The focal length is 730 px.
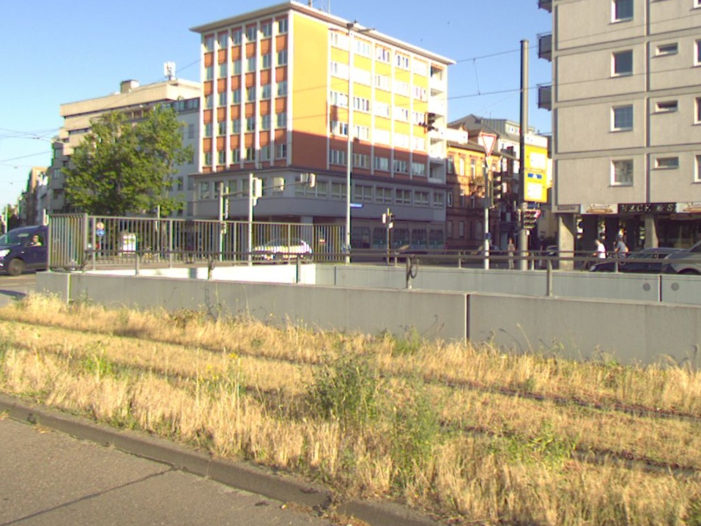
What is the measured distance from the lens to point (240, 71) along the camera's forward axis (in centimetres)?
6957

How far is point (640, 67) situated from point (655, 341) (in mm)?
32901

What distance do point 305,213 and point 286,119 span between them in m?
8.37

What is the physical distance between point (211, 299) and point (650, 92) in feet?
102

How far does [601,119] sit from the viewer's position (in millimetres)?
37649

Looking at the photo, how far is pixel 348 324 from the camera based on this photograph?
33.1ft

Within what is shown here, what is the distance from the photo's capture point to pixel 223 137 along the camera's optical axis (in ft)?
235

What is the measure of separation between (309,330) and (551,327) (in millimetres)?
3564

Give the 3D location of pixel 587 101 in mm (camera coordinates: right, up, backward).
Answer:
(12660, 8412, -38196)

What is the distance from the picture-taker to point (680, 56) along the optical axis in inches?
1376

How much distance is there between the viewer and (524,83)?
3627cm

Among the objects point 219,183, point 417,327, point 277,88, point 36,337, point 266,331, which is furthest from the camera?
point 219,183

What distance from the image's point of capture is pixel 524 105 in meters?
36.3

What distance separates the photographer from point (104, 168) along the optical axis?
74.8 metres

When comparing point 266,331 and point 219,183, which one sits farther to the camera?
point 219,183

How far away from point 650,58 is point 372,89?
41.6m

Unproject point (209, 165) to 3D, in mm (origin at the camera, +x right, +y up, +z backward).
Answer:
(-14078, 9556, -73453)

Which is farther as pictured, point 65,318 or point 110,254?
point 110,254

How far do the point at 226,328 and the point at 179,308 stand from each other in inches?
66.3

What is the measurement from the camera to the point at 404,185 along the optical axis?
78651 mm

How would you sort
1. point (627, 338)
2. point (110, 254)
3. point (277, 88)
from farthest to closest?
point (277, 88) → point (110, 254) → point (627, 338)

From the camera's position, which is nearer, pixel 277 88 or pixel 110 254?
pixel 110 254

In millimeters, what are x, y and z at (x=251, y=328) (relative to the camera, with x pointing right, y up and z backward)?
(-1391, -886, -10436)
